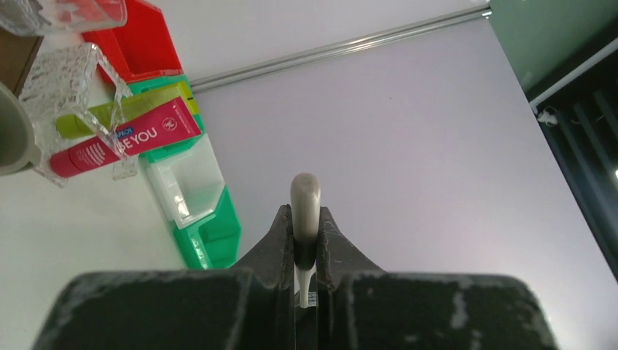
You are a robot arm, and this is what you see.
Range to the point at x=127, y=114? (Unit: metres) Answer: Depth: 0.34 metres.
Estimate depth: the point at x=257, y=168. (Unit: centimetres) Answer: 87 centimetres from the camera.
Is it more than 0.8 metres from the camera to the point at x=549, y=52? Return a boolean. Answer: true
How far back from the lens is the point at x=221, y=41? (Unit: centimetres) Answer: Roughly 80 centimetres.
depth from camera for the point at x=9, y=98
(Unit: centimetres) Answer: About 20 centimetres from the camera.
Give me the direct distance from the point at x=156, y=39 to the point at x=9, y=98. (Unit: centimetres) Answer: Around 44 centimetres, point to point.
